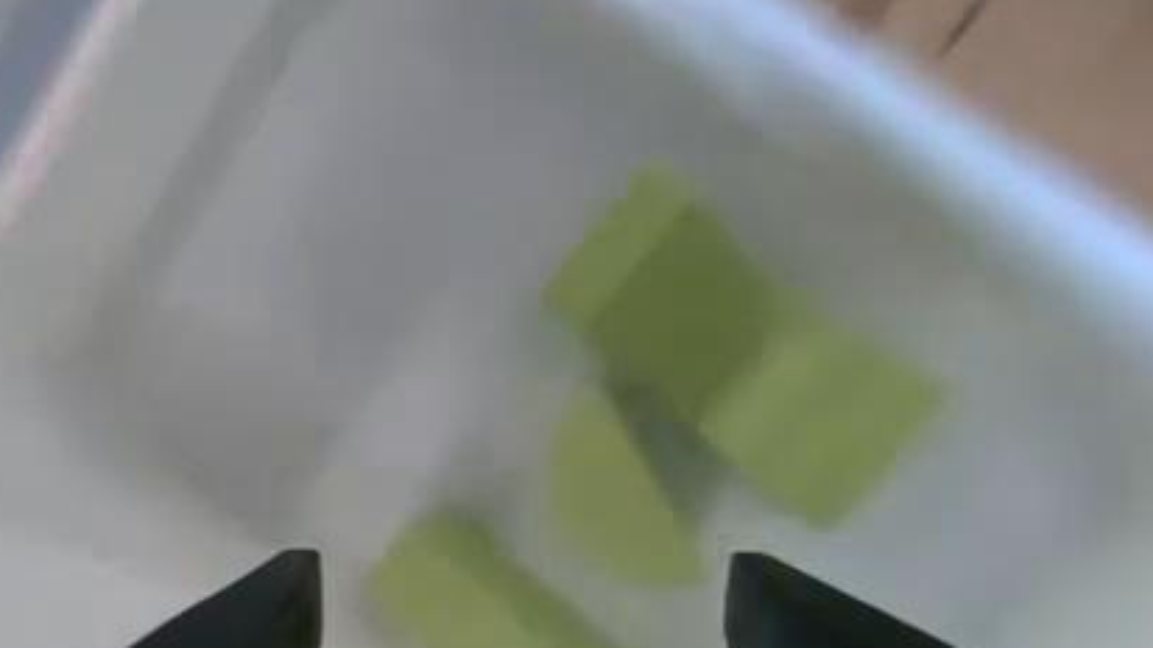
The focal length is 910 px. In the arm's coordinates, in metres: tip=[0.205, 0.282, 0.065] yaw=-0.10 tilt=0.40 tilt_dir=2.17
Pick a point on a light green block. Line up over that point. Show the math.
Light green block: at (453, 590)
Where the gripper would land: (585, 543)
Error right in the picture ≈ -0.023 m
Error up in the picture ≈ -0.009 m
Picture right, in the arm's axes = (cos(yaw), sin(yaw)) = (cos(-0.10), sin(-0.10)) = (0.995, -0.100)
Picture up, in the arm's axes = (-sin(yaw), cos(yaw)) = (0.100, 0.995)
Move = error right × picture right + error up × picture up = -0.023 × (0.995, -0.100) + (-0.009) × (0.100, 0.995) = (-0.024, -0.007) m
Goal = tip + move = (0.205, 0.282) + (-0.024, -0.007) = (0.181, 0.275) m
Distance to move = √((-0.024)² + (-0.007)²) = 0.025 m
Lined up before moving (within 0.02 m)? 0.025 ≥ 0.02, so no
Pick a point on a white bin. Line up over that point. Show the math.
White bin: at (185, 222)
Where the gripper would land: (585, 543)
Error right in the picture ≈ -0.087 m
Error up in the picture ≈ 0.062 m
Picture right, in the arm's axes = (cos(yaw), sin(yaw)) = (cos(-0.10), sin(-0.10)) = (0.995, -0.100)
Picture up, in the arm's axes = (-sin(yaw), cos(yaw)) = (0.100, 0.995)
Move = error right × picture right + error up × picture up = -0.087 × (0.995, -0.100) + 0.062 × (0.100, 0.995) = (-0.080, 0.070) m
Goal = tip + move = (0.205, 0.282) + (-0.080, 0.070) = (0.125, 0.352) m
Distance to move = √((-0.080)² + 0.070²) = 0.106 m
Lined up before moving (within 0.02 m)? 0.106 ≥ 0.02, so no
